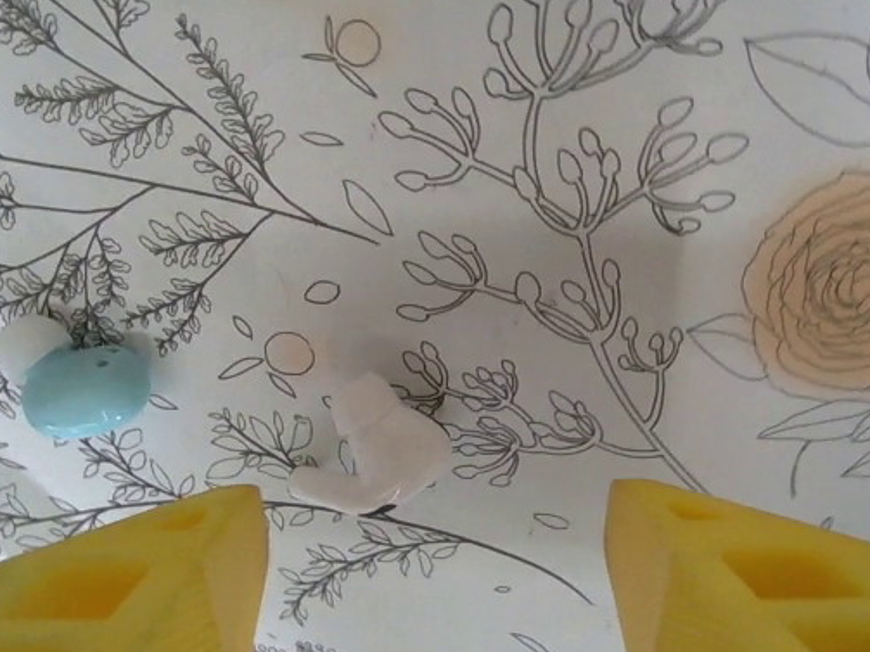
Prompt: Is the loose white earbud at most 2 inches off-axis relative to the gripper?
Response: yes

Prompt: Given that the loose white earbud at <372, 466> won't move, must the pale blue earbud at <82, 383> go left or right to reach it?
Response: right

